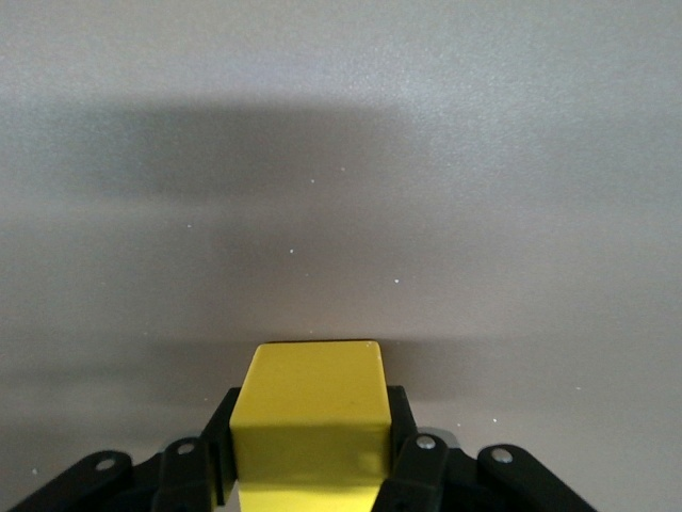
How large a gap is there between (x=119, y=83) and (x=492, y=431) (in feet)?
0.665

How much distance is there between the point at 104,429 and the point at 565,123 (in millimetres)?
225

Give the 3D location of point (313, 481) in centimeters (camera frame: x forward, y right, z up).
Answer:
(12.8, -0.9, -7.0)

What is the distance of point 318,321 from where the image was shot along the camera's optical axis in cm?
16.7

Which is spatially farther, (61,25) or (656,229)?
(656,229)

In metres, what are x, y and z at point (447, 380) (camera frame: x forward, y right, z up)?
(0.175, 0.044, -0.052)

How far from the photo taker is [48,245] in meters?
0.157

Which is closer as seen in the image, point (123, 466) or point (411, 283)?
point (123, 466)

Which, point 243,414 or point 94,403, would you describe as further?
point 94,403

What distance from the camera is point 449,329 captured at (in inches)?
6.60

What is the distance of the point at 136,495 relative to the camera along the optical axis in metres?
0.103

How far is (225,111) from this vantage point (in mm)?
143

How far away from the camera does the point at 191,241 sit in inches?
6.17

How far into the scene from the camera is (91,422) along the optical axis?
0.180 m

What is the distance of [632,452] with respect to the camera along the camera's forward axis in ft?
0.611

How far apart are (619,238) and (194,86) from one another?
0.166m

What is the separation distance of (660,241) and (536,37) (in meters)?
0.091

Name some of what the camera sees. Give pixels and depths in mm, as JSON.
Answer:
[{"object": "yellow cube", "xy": [311, 410], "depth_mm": 128}]
